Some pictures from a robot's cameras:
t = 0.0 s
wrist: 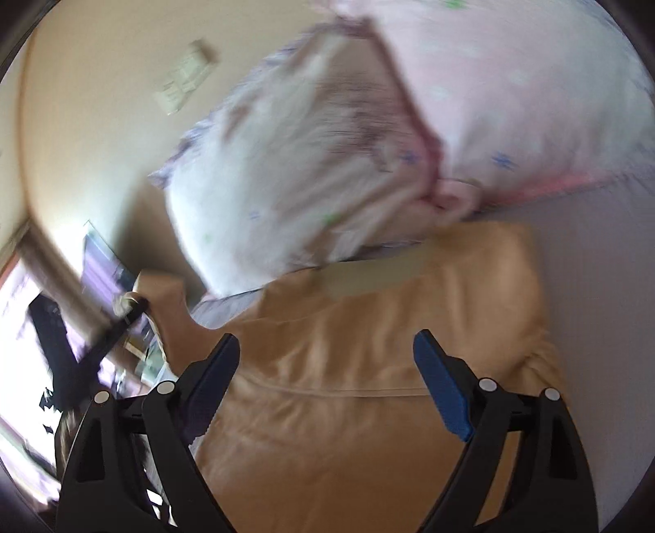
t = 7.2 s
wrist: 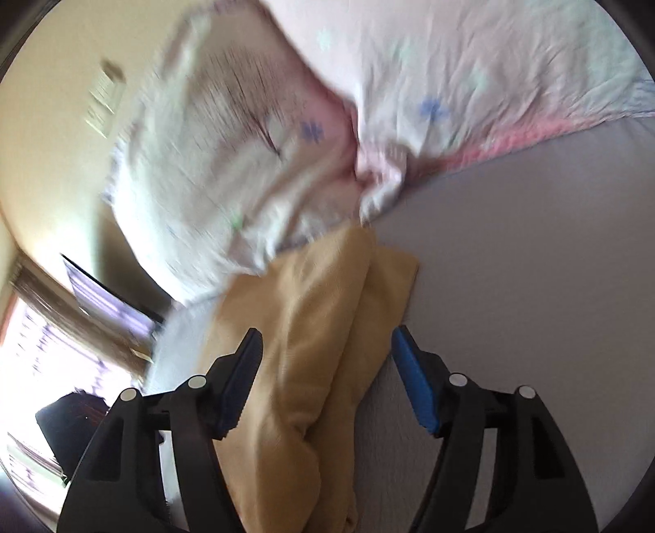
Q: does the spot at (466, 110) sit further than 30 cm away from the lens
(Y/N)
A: N
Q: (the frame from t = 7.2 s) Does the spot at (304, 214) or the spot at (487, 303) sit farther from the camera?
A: spot at (304, 214)
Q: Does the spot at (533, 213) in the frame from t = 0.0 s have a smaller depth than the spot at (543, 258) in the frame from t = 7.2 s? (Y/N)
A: N
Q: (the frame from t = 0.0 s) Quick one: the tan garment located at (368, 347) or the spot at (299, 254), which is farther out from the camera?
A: spot at (299, 254)
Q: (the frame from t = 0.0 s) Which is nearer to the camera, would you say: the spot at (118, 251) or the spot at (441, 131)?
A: spot at (441, 131)
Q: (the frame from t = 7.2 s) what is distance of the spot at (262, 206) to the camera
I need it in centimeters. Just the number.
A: 28.4
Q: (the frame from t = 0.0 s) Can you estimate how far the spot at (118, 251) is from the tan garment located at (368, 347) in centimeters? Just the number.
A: 112.0
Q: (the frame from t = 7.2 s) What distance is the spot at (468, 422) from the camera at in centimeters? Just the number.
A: 5.4
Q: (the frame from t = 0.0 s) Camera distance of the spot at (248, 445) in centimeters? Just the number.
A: 23.1
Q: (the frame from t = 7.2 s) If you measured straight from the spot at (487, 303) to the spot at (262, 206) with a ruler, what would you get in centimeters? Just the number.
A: 24.9
